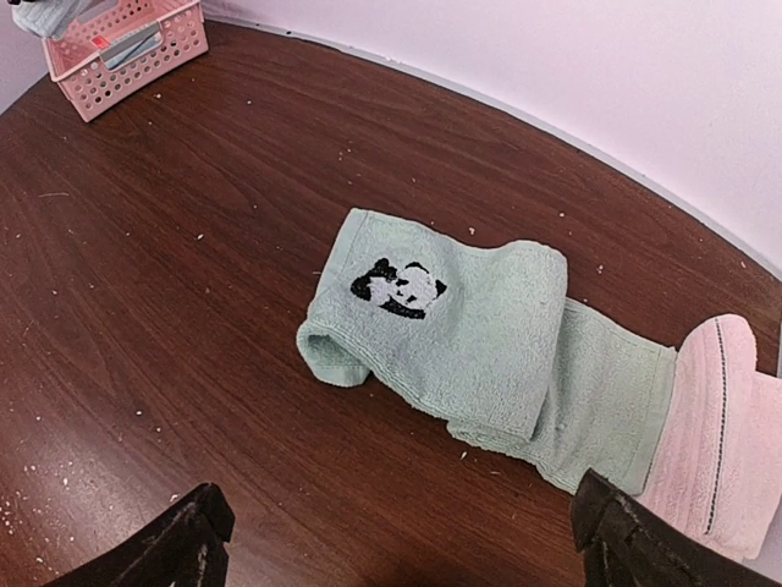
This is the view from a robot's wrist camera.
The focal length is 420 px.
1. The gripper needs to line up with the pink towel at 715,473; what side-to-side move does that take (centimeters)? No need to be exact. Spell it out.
right: seventeen centimetres
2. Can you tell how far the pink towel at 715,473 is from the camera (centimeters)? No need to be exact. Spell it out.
seventeen centimetres
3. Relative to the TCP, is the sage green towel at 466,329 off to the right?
yes
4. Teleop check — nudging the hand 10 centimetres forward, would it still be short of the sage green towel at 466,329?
yes
